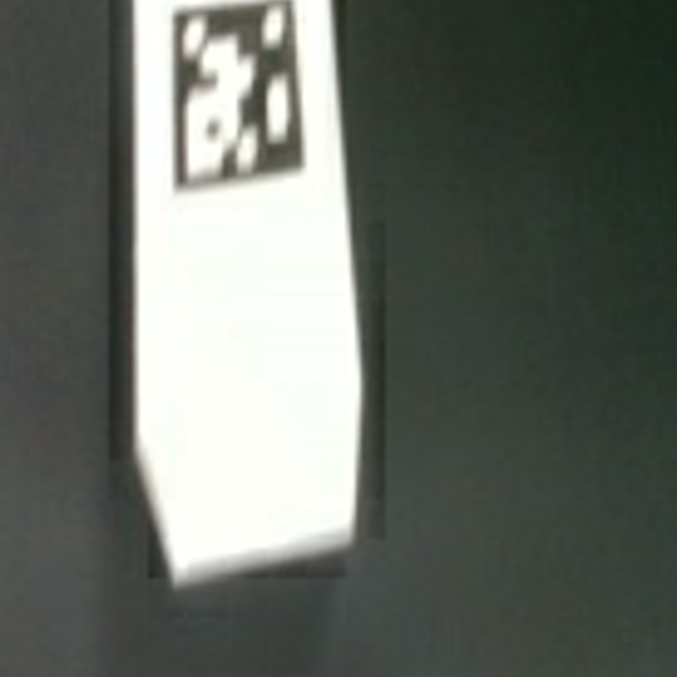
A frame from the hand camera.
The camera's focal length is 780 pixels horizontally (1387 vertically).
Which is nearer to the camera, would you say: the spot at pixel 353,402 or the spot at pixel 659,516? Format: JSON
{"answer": "spot at pixel 353,402"}
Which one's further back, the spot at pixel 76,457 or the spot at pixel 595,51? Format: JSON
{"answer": "spot at pixel 595,51"}
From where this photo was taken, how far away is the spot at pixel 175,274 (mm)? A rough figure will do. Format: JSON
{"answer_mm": 111}
